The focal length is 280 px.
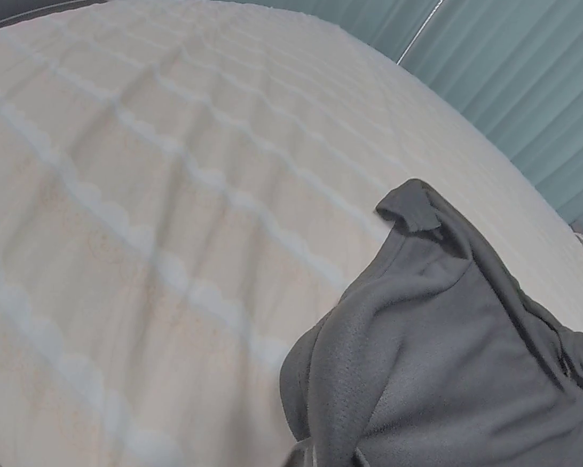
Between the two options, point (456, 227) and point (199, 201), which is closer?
point (199, 201)

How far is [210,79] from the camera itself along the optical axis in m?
0.311

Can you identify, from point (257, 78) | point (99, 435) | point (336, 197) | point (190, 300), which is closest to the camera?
point (99, 435)

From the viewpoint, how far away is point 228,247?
0.584 feet

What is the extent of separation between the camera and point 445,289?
0.686 ft

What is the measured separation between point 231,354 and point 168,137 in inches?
7.13

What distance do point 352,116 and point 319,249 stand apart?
0.277 m

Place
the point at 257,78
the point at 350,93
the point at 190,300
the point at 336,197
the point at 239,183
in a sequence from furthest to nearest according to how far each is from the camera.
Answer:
the point at 350,93 > the point at 257,78 > the point at 336,197 > the point at 239,183 > the point at 190,300

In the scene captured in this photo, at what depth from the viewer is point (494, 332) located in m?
0.213

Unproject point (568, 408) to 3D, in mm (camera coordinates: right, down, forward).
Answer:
(328, 185, 185)

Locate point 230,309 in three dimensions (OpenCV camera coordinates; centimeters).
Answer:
(-3.5, 4.1, 15.2)

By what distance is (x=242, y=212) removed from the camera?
200mm

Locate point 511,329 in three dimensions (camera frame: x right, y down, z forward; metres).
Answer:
(0.235, 0.092, 0.229)

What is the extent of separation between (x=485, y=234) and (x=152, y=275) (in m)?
0.419

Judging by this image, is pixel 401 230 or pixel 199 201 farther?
pixel 401 230

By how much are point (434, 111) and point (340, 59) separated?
0.314 metres

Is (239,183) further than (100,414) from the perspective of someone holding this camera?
Yes

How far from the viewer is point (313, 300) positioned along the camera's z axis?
175 millimetres

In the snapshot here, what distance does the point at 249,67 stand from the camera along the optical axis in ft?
1.237

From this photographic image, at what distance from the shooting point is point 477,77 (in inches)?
45.72

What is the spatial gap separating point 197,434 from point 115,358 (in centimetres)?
5.4

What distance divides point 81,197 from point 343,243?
189mm

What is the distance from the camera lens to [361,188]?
0.280 metres
